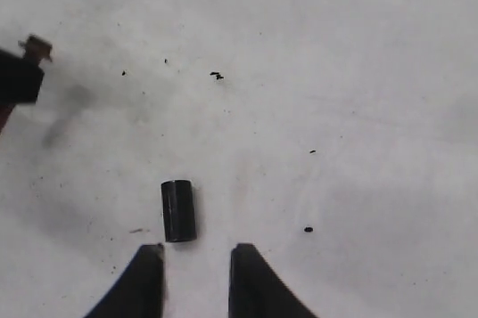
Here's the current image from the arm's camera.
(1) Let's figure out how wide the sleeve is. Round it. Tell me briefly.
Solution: I'd say 2 centimeters.
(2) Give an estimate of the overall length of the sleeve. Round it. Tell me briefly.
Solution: I'd say 4 centimeters.
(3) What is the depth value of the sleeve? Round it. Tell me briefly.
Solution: Roughly 25 centimeters from the viewpoint.
